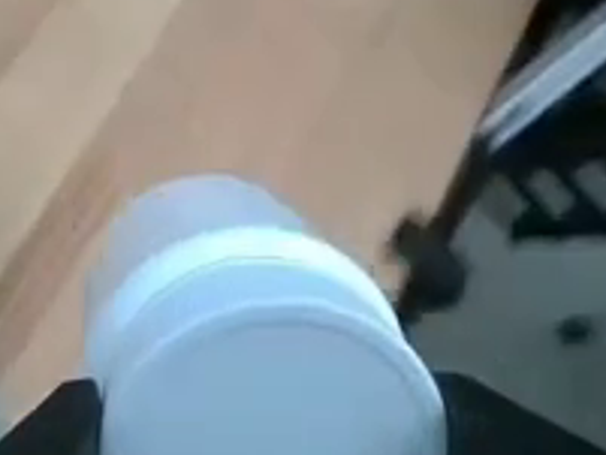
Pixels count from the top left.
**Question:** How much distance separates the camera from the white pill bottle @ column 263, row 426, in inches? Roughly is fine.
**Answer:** Roughly 4 in

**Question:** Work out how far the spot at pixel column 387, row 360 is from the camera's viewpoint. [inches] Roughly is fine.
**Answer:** Roughly 4 in

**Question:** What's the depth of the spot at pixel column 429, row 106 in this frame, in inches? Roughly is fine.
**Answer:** Roughly 23 in

